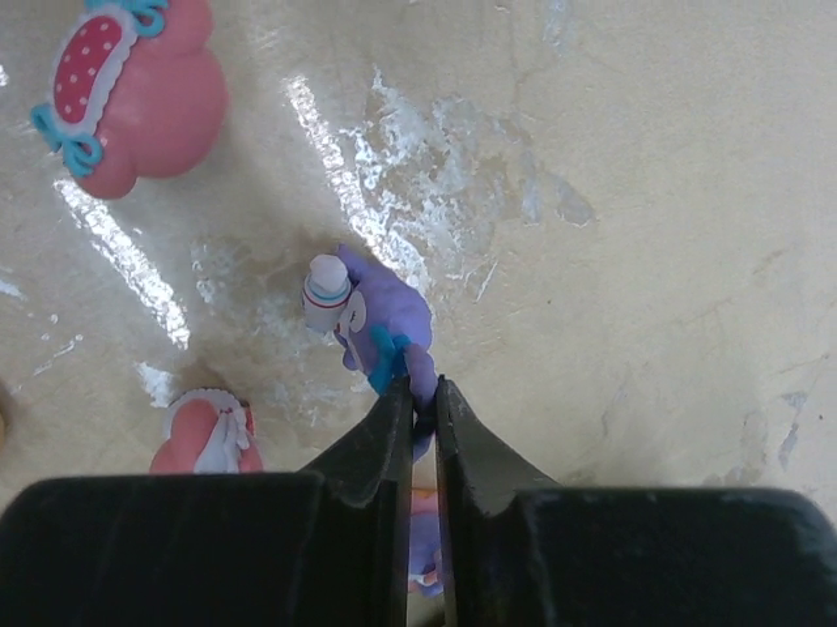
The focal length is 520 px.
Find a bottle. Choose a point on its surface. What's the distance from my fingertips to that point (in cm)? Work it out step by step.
Where the fingertips would meet: pixel (424, 383), depth ≈ 14.9 cm
Bottle: pixel (327, 288), depth ≈ 17.4 cm
Ahead = object depth - fingertip depth = 17.4 - 14.9 = 2.5 cm
Right of the fingertips ≈ -3.3 cm
Down from the fingertips ≈ -2.9 cm
Distance = √(ahead² + right² + down²) = √(2.5² + (-3.3)² + (-2.9)²) = 5.1 cm
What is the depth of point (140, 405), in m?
0.200
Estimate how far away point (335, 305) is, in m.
0.178
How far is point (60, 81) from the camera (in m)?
0.116
